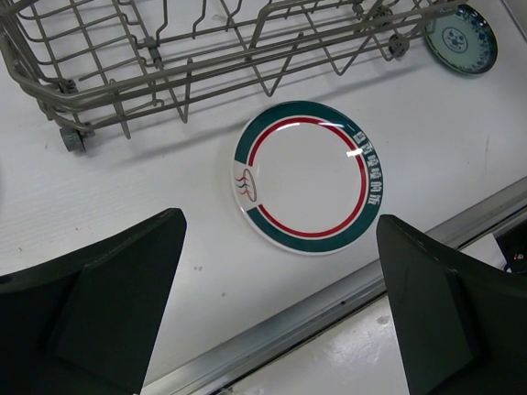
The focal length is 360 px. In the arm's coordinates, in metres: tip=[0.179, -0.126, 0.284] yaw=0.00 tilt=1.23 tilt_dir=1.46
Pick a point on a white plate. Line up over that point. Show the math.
White plate: at (308, 175)
Going straight down, the gripper lands at: (214, 270)
Offset right in the picture ≈ 0.108 m
Offset up in the picture ≈ 0.121 m
Picture right, in the arm's axes = (cos(yaw), sin(yaw)) = (cos(0.00), sin(0.00)) = (1.000, 0.000)
Picture up, in the arm's axes = (-sin(yaw), cos(yaw)) = (0.000, 1.000)
Move = offset right · picture right + offset up · picture up = 0.108 · (1.000, 0.000) + 0.121 · (0.000, 1.000) = (0.108, 0.121) m
Goal = tip + move = (0.179, -0.126) + (0.108, 0.121) = (0.287, -0.005) m
Distance to move = √(0.108² + 0.121²) = 0.162 m
Lined up to begin with (within 0.02 m)? 0.162 ≥ 0.02, so no
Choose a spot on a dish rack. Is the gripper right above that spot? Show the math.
Dish rack: at (93, 46)
Going straight down, the gripper lands at: (214, 270)
Offset right in the picture ≈ -0.162 m
Offset up in the picture ≈ 0.245 m
Picture right, in the arm's axes = (cos(yaw), sin(yaw)) = (cos(0.00), sin(0.00)) = (1.000, 0.000)
Picture up, in the arm's axes = (-sin(yaw), cos(yaw)) = (0.000, 1.000)
Move = offset right · picture right + offset up · picture up = -0.162 · (1.000, 0.000) + 0.245 · (0.000, 1.000) = (-0.162, 0.245) m
Goal = tip + move = (0.179, -0.126) + (-0.162, 0.245) = (0.017, 0.119) m
Distance to move = √((-0.162)² + 0.245²) = 0.294 m
Lined up (within 0.02 m)? 0.294 ≥ 0.02, so no
